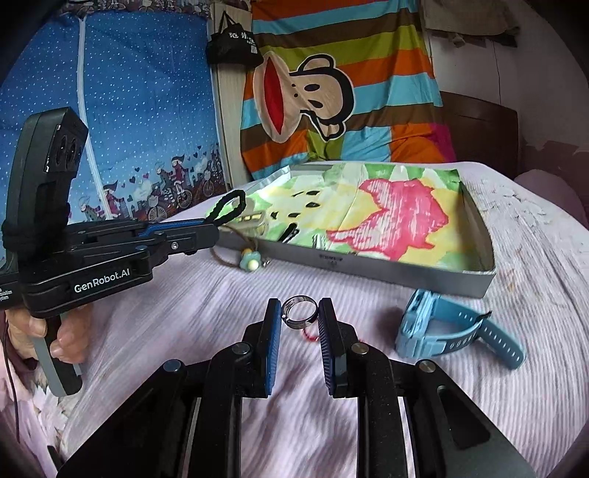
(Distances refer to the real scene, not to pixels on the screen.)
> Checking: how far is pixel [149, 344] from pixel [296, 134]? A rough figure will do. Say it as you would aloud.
One hundred twenty-nine centimetres
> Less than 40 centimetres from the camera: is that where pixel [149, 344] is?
Yep
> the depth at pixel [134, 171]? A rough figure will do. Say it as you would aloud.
Seventy-two centimetres
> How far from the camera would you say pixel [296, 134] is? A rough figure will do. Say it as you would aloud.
One hundred twenty-one centimetres
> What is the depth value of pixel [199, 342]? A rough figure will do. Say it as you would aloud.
Seventeen centimetres
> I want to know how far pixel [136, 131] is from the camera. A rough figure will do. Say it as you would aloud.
Sixty-eight centimetres
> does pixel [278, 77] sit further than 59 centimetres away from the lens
Yep
